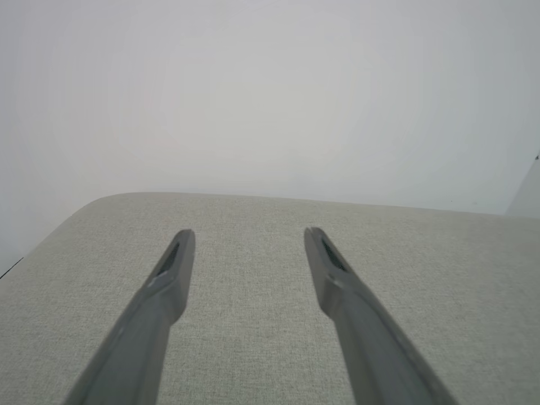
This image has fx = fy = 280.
Distance of the spot at column 509, row 232 from the lens? [m]
about 0.434m
Not the pixel distance, the real one: how far is the spot at column 210, row 322 from the spot at column 499, row 180? [m]
about 0.822m
What depth does the camera see the spot at column 499, row 180 at? [m]
about 0.732m
Can you estimate how far the spot at column 509, row 232 is from the spot at column 269, row 277? [m]
about 0.390m
Distance from camera to the spot at column 209, row 61 minus distance to the spot at column 45, row 306: what is it? [m]
about 0.287m
Compute the norm of the vector from the spot at column 209, row 61 to the spot at column 149, row 38. [m]
about 0.125m
